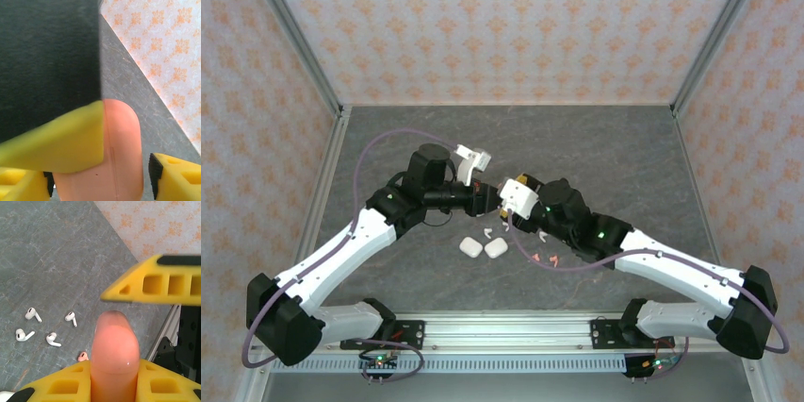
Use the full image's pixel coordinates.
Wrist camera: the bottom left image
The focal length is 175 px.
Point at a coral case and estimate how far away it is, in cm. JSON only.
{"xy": [115, 366], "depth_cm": 6.6}
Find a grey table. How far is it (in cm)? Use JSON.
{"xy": [37, 251], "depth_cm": 40.3}
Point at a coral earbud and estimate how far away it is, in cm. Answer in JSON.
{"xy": [83, 355], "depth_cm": 36.0}
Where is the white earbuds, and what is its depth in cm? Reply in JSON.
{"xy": [33, 314], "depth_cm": 32.8}
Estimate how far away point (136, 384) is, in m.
0.07
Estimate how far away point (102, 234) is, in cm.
59.5
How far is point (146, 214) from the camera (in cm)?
62.9
